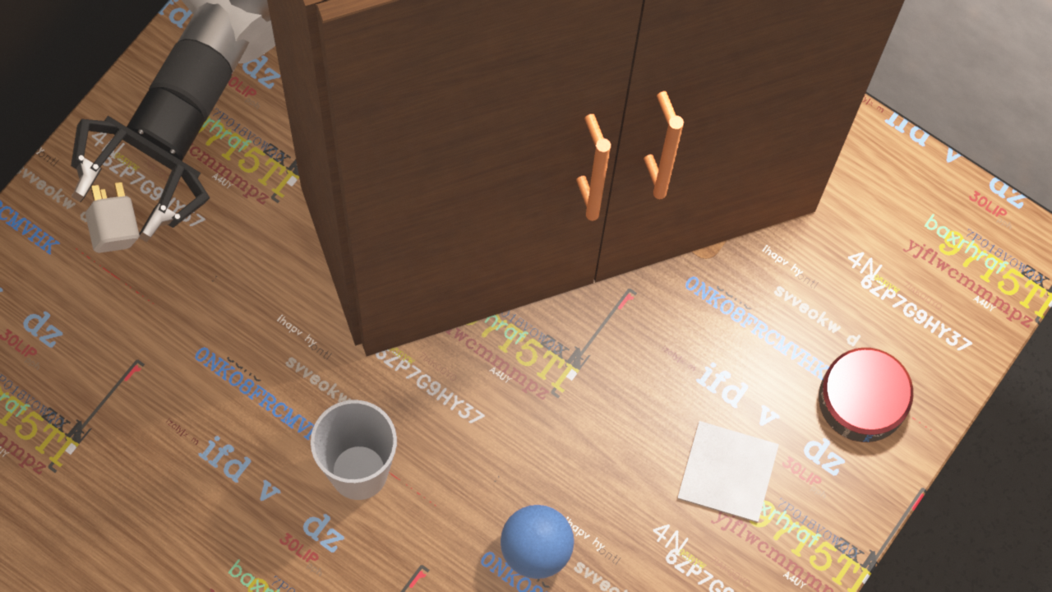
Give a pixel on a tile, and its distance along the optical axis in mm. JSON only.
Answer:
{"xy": [728, 471], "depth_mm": 1990}

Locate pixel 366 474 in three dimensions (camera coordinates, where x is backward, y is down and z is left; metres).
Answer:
(-1.980, 0.165, 0.147)

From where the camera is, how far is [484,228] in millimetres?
1809

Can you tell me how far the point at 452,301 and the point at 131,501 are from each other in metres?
0.348

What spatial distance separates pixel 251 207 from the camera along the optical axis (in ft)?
6.788

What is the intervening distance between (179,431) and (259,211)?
230 millimetres

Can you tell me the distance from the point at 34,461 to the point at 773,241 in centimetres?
73.1

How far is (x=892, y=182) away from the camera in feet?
6.882

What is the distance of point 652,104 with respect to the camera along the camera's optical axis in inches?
66.22

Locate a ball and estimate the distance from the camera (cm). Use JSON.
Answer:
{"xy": [537, 541], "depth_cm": 190.0}

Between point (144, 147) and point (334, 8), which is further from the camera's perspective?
point (144, 147)

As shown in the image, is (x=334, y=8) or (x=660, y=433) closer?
(x=334, y=8)

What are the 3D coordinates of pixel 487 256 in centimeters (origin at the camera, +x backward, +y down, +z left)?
(-187.8, -3.4, 3.4)

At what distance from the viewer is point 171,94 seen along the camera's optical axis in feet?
6.517

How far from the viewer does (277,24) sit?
1677 mm

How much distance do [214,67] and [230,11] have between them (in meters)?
0.059

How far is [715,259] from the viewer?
6.776ft

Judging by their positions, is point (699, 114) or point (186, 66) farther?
point (186, 66)

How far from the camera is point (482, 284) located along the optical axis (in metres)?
1.942
